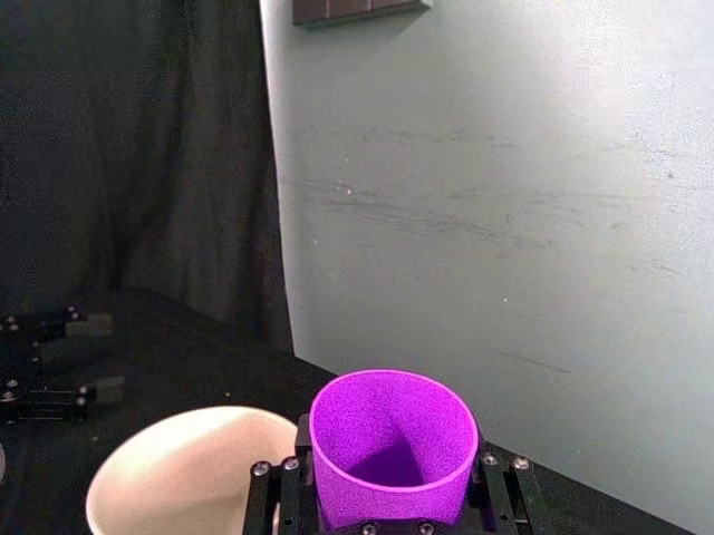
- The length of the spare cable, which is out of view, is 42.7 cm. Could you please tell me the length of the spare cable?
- 42.7 cm.
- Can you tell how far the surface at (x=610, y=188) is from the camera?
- 0.585 m.
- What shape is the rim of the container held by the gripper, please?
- Round.
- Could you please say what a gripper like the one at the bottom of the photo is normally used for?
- Grasping and holding objects.
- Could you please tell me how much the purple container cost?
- I'm sorry, but the photo can't show what it cost.
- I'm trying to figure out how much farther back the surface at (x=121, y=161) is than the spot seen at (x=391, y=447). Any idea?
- 0.630 m.
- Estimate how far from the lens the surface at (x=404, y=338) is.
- 0.848 m.
